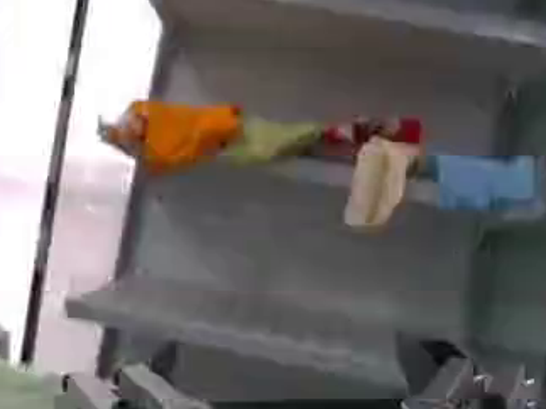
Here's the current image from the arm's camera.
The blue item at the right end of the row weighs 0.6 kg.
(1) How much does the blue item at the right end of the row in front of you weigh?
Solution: The blue item weighs 0.6 kg.
(2) Tell me how much more distant the surface at column 166, row 31 is than the surface at column 482, row 333.
Solution: About 0.7 feet
(3) Find the distance between the spot at column 183, row 134 and the camera.
Solution: About 3.6 feet
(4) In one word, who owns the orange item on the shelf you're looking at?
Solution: Unknown
(5) What distance separates the surface at column 531, row 301 from the camera?
Solution: About 3.9 feet
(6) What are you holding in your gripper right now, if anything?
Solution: Nothing that can be seen
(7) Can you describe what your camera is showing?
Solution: A blurry, tilted view of grey shelves with a row of colourful, cloth-like items in orange, yellow-green, red, cream and blue lying along one of them.
